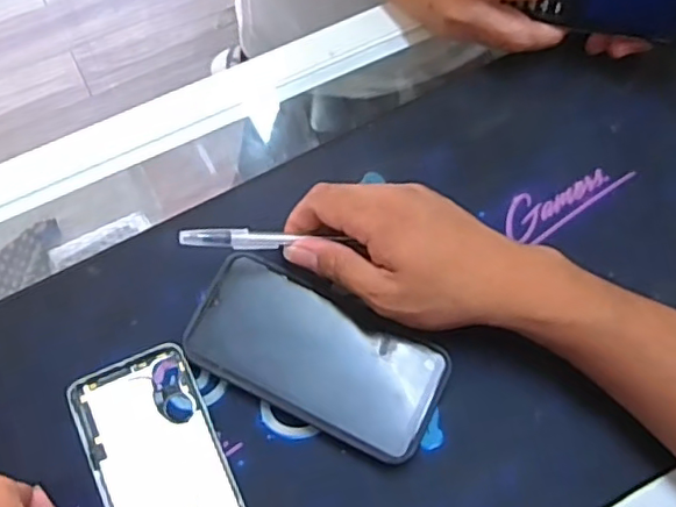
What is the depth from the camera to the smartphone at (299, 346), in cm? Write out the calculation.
Edge pixels: (203, 298), (432, 415)
Actual size parallel to the image plane ≈ 16.5 cm
Apparent size = √((432 − 203)² + (415 − 298)²) = 257 px
Focal length ≈ 680 px
Depth = focal length × actual size / apparent size = 680 × 16.5 / 257 = 43.7 cm
